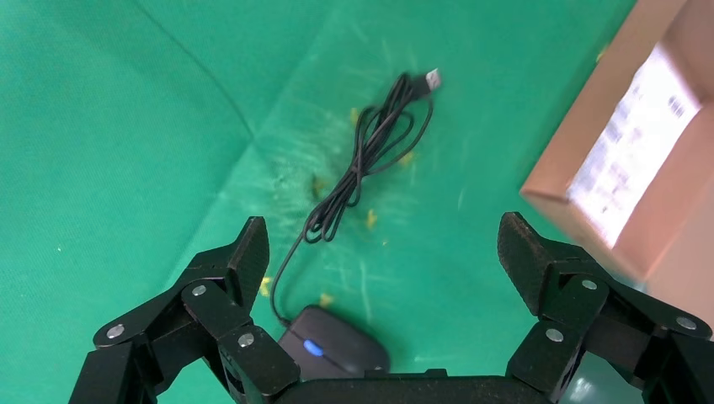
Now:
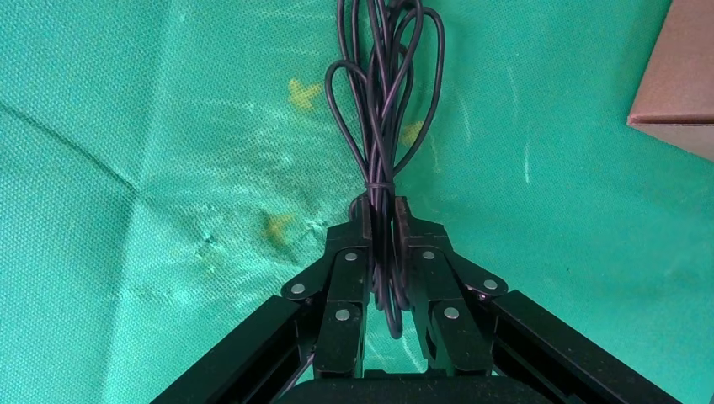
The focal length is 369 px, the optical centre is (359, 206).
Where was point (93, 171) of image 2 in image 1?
[237, 120]
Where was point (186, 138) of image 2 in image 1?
[290, 119]
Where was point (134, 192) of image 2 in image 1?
[252, 139]
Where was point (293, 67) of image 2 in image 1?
[356, 102]
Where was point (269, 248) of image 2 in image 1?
[311, 195]
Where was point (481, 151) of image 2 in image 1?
[438, 180]
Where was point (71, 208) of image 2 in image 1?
[217, 136]
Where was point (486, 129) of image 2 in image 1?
[444, 169]
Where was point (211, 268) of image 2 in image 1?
[275, 197]
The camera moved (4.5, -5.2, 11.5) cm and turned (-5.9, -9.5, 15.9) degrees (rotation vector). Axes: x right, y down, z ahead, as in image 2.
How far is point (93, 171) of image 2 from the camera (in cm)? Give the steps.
Match in image 1: (237, 120)
Lens distortion: small
Corrected for the turn = (237, 120) rotated by (5.9, 9.5, -15.9) degrees = (276, 112)
Disparity in x = 276 - 93 = 183 px
Pixels from centre = 276 - 359 = -83 px
Depth = (focal length * move right - pixels from centre * move ahead) / disparity = (369 * 4.5 - (-83) * 11.5) / 183 = (1660.5 - (-954.5)) / 183 = 2615 / 183 = 14.3 cm
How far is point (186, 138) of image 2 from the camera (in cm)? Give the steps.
Match in image 1: (290, 119)
Lens distortion: small
Corrected for the turn = (290, 119) rotated by (5.9, 9.5, -15.9) degrees = (324, 95)
Disparity in x = 324 - 186 = 138 px
Pixels from centre = 324 - 359 = -35 px
Depth = (focal length * move right - pixels from centre * move ahead) / disparity = (369 * 4.5 - (-35) * 11.5) / 138 = (1660.5 - (-402.5)) / 138 = 2063 / 138 = 14.9 cm
